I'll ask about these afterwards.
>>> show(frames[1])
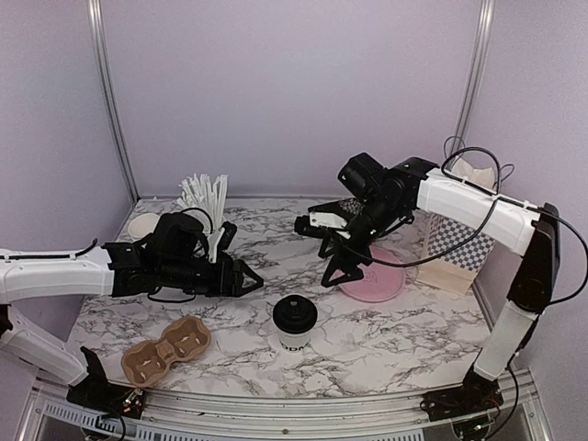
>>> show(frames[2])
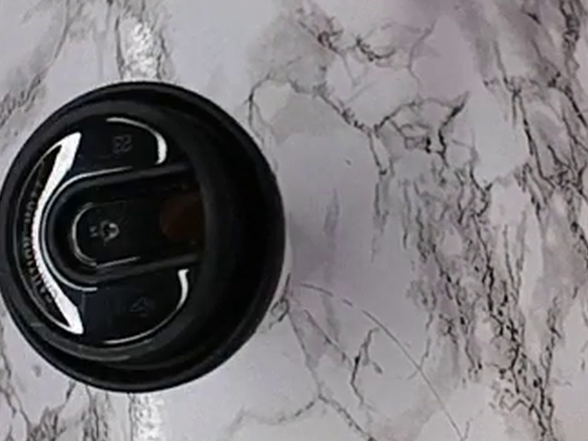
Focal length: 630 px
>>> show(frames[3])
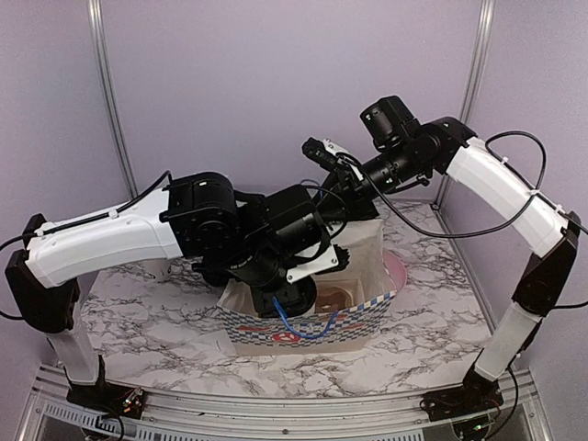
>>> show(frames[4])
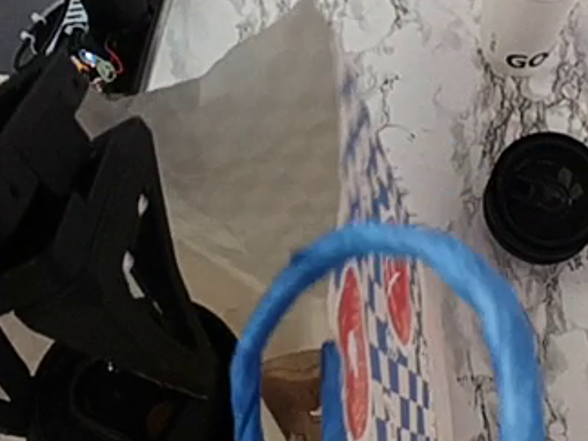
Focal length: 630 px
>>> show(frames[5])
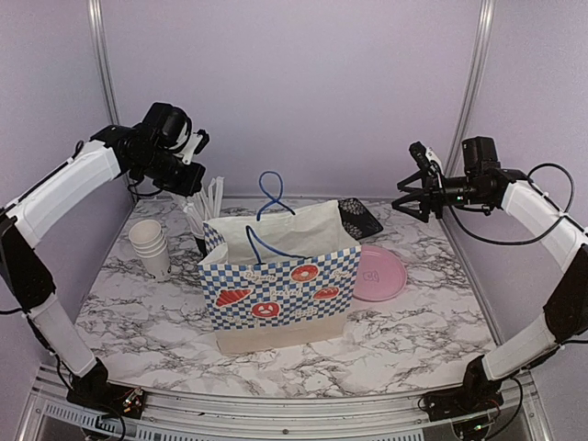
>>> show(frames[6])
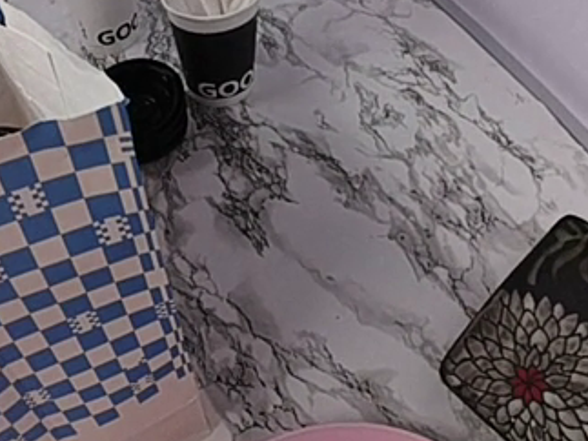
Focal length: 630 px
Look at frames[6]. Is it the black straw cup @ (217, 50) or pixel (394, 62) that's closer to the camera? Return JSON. {"answer": "black straw cup @ (217, 50)"}
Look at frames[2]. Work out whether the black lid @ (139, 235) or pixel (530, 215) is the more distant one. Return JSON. {"answer": "pixel (530, 215)"}
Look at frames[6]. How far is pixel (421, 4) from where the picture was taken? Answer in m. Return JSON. {"answer_m": 0.698}
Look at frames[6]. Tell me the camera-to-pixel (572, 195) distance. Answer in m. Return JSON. {"answer_m": 0.511}
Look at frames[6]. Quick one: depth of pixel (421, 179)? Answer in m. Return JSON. {"answer_m": 0.525}
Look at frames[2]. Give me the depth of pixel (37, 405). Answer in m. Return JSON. {"answer_m": 0.292}
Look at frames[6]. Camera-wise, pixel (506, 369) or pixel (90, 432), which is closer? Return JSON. {"answer": "pixel (90, 432)"}
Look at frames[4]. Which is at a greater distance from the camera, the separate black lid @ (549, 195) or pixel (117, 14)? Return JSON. {"answer": "pixel (117, 14)"}
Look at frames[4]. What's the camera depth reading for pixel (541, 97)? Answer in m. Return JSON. {"answer_m": 0.515}
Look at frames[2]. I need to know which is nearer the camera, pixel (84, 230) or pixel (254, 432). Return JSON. {"answer": "pixel (84, 230)"}
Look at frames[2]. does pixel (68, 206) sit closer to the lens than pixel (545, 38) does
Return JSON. {"answer": true}
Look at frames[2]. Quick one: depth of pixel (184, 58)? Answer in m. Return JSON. {"answer_m": 0.302}
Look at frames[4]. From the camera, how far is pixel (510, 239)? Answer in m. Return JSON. {"answer_m": 0.425}
